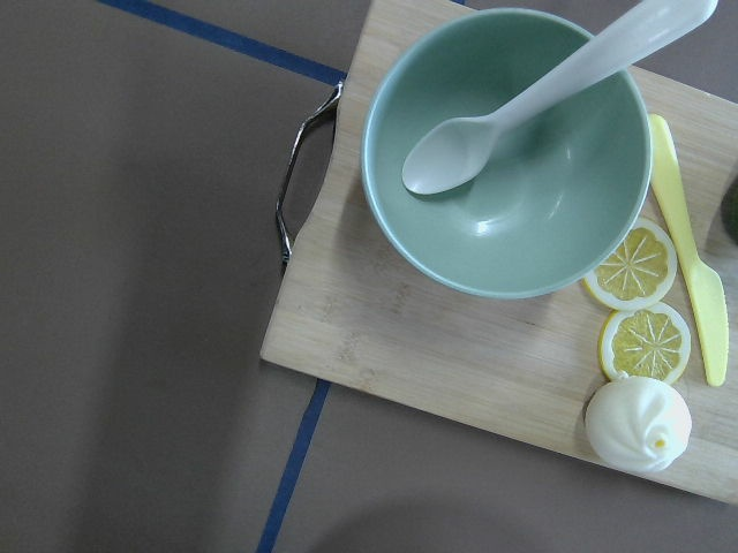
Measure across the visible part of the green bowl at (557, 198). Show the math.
Physical size ≈ 13.5 cm
Opposite edges: (407, 50), (604, 258)
Size in pixels = √((604 - 407)² + (258 - 50)²) = 286 px
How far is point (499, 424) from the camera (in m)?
0.333
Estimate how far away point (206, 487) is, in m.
0.337
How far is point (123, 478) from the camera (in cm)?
33.5
